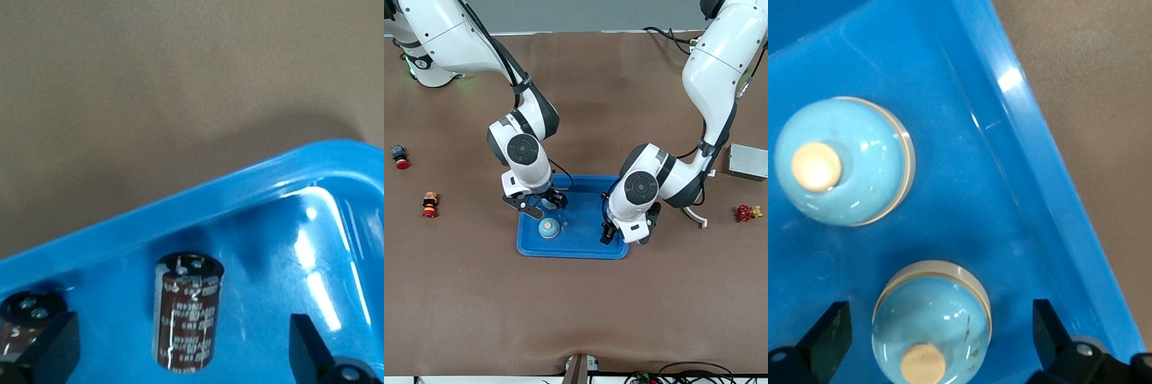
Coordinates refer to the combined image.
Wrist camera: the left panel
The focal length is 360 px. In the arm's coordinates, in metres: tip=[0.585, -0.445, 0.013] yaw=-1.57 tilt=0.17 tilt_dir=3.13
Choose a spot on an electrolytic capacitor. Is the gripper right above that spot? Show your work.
Electrolytic capacitor: at (186, 309)
Going straight down, the gripper lands at: (184, 333)
Offset right in the picture ≈ 0.003 m
Offset up in the picture ≈ 0.021 m
Picture right, in the arm's axes = (cos(yaw), sin(yaw)) = (cos(-1.57), sin(-1.57)) = (0.001, -1.000)
Picture up, in the arm's axes = (-sin(yaw), cos(yaw)) = (1.000, 0.001)
Move = offset right × picture right + offset up × picture up = 0.003 × (0.001, -1.000) + 0.021 × (1.000, 0.001) = (0.021, -0.003) m
New position = tip + move = (0.585, -0.445) + (0.021, -0.003) = (0.606, -0.448) m
Distance to move = √(0.021² + (-0.003)²) = 0.021 m
Lined up (within 0.02 m)? 0.021 ≥ 0.02, so no
